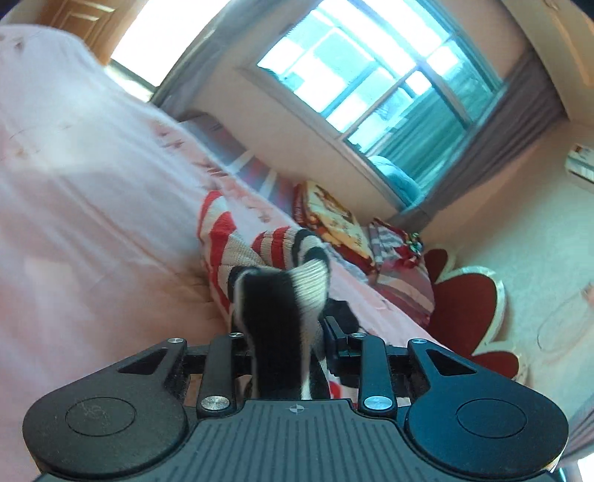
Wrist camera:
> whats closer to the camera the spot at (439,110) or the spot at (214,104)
the spot at (214,104)
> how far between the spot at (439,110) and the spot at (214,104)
1.81 meters
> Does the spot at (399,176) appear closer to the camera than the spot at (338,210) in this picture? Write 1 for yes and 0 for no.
0
